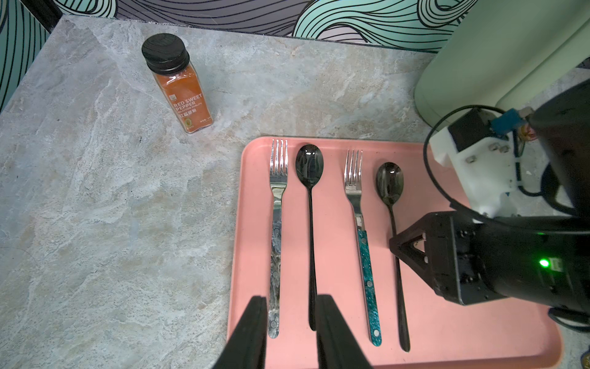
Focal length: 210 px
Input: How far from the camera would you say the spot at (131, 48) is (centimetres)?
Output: 35.4
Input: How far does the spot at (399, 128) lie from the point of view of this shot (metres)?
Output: 0.340
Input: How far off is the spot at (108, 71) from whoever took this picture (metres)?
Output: 0.330
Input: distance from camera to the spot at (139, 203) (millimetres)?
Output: 256
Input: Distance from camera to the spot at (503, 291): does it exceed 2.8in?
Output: Yes
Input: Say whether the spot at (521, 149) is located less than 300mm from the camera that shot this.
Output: Yes
